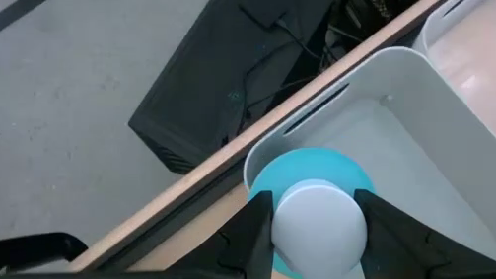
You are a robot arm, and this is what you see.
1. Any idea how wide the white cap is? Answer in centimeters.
Close to 2.8 centimeters.
